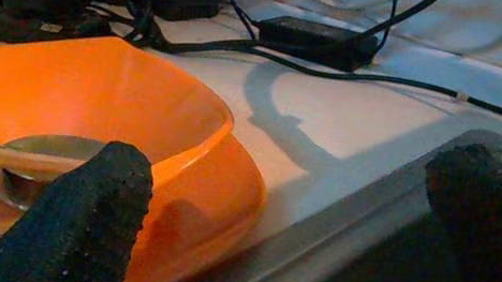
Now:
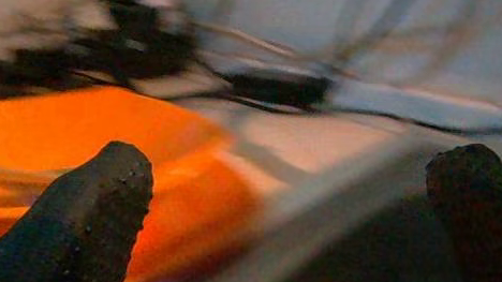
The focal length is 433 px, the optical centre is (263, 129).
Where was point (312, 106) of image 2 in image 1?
[355, 70]
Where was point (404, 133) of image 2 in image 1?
[457, 114]
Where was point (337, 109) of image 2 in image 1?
[384, 77]
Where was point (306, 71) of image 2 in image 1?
[353, 27]
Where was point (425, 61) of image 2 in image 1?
[500, 29]
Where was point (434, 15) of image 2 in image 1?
out of view
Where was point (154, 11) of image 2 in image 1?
out of view
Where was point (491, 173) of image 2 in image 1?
on the gripper
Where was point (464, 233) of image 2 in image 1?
on the gripper
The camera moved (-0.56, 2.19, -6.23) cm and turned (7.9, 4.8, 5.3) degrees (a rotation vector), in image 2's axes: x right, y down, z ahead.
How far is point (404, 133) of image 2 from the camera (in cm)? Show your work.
Match in image 1: (457, 114)
Lens distortion: small
Without the rotation = (457, 114) rotated by (-7.9, -4.8, -5.3) degrees = (416, 158)
Shift in y = 158 - 133 = 25 px
Pixels from centre = 158 - 129 = 29 px
Depth = (focal length × move down - pixels from centre × move ahead) / shift = (433 × 2.19 - 29 × (-6.23)) / 25 = (948.27 - (-180.67)) / 25 = 1128.94 / 25 = 45.2 cm
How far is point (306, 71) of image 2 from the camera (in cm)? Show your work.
Match in image 1: (353, 27)
Lens distortion: small
Without the rotation = (353, 27) rotated by (-7.9, -4.8, -5.3) degrees = (307, 83)
Shift in y = 83 - 71 = 12 px
Pixels from centre = 83 - 129 = -46 px
Depth = (focal length × move down - pixels from centre × move ahead) / shift = (433 × 2.19 - (-46) × (-6.23)) / 12 = (948.27 - 286.58) / 12 = 661.69 / 12 = 55.1 cm
